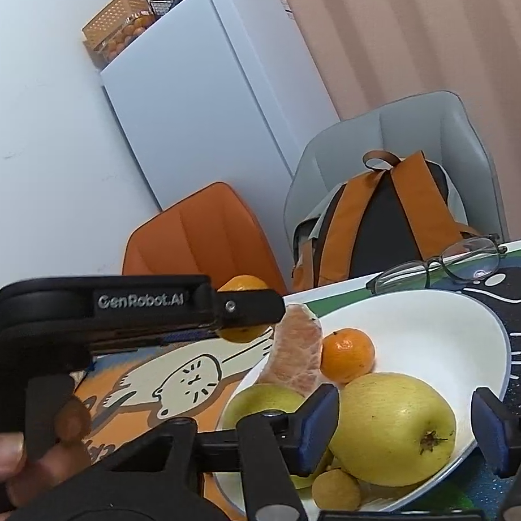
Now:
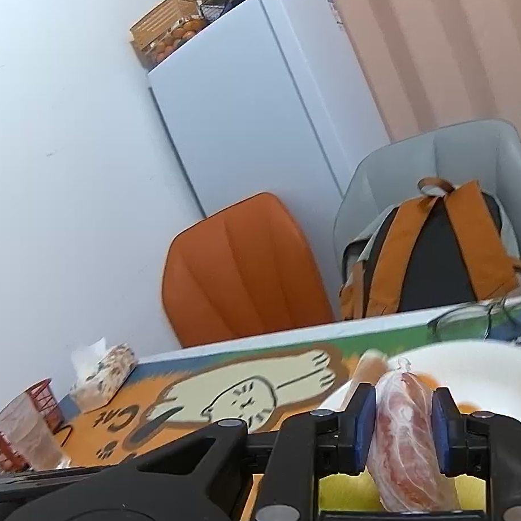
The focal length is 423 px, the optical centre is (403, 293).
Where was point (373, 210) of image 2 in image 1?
[321, 189]
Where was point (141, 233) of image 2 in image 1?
[98, 230]
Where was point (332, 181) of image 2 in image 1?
[284, 166]
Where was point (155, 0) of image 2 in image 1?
[106, 0]
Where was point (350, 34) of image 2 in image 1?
[299, 22]
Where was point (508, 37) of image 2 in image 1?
[456, 16]
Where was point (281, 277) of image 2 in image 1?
[238, 265]
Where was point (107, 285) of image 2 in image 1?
hidden
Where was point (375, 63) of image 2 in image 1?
[325, 49]
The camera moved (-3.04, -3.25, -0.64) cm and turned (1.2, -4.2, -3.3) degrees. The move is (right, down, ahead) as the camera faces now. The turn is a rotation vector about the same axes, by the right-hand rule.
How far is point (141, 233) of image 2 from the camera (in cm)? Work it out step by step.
Same point in image 1: (98, 230)
Lens distortion: too large to triangulate
Depth by eye ≈ 103.1 cm
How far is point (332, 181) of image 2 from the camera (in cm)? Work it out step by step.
Same point in image 1: (284, 166)
Lens distortion: too large to triangulate
Depth by eye ≈ 109.2 cm
